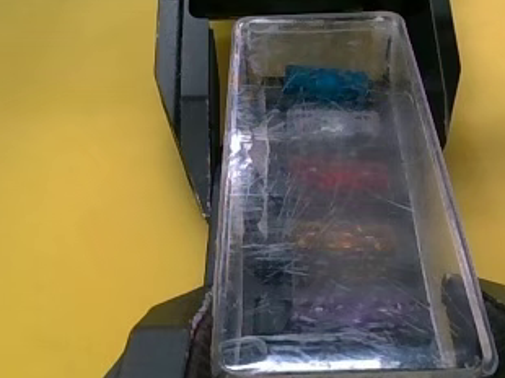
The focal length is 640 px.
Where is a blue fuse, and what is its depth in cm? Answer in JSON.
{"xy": [307, 83], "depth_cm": 13.3}
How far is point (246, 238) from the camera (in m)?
0.10
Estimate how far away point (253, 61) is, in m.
0.14
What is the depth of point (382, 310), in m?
0.09
